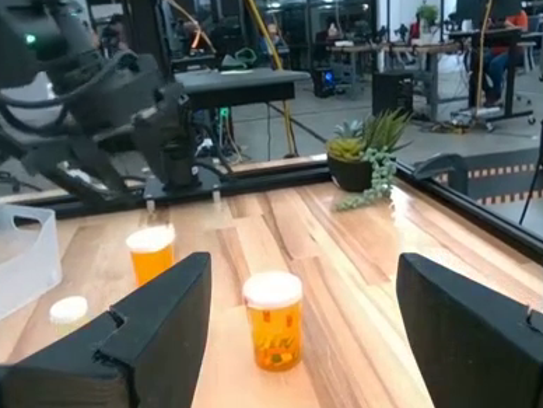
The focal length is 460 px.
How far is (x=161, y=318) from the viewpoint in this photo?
2.77 inches

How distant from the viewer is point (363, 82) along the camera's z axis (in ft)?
16.462

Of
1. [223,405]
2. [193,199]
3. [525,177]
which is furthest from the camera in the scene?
[525,177]

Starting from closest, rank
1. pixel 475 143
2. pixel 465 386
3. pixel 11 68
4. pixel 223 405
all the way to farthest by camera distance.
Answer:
pixel 465 386, pixel 223 405, pixel 11 68, pixel 475 143

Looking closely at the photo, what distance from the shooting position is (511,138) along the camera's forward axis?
3912mm

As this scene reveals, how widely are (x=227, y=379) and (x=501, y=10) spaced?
174.09 inches

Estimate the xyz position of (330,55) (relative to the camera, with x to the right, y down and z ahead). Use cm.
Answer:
(64.4, -161.3, 486.5)

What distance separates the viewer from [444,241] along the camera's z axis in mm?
543

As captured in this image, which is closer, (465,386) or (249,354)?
(465,386)

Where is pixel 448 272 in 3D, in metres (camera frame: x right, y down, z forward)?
(0.036, 0.014, 0.093)

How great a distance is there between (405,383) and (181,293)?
0.998 ft

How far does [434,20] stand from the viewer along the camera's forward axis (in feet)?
14.469

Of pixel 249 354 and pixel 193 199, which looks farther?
pixel 193 199

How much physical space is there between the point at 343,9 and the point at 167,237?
485.1 centimetres

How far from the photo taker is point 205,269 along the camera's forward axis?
0.095m

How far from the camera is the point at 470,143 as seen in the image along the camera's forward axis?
3807mm

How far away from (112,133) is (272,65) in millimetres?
1334

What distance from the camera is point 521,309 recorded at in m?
0.076

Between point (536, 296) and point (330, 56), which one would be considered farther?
point (330, 56)

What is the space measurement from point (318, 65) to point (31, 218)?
15.361ft

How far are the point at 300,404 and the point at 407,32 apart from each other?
4.750 metres

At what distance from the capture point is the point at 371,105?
447.7 centimetres

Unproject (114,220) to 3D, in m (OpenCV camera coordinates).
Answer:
(-0.241, 0.025, 0.690)
